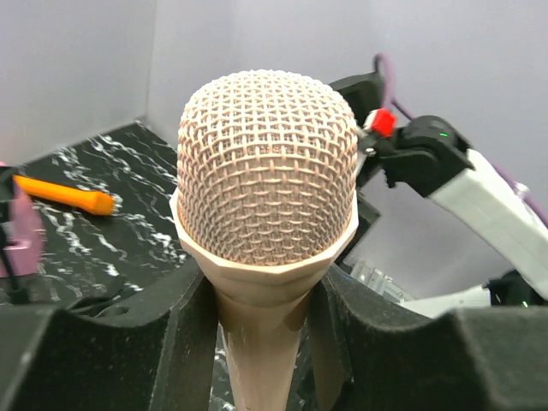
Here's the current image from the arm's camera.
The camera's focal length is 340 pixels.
Weighing the surface at x=476, y=251 against the surface at x=128, y=306 for camera distance, the nearer is the surface at x=128, y=306.
Weighing the surface at x=145, y=128 against the surface at x=86, y=90 for camera distance, the nearer is the surface at x=86, y=90.
Weighing the surface at x=90, y=22 against the surface at x=522, y=123 for camera distance, the nearer is the surface at x=522, y=123.
The surface at x=139, y=19 has a depth from the camera of seventy-nine centimetres.
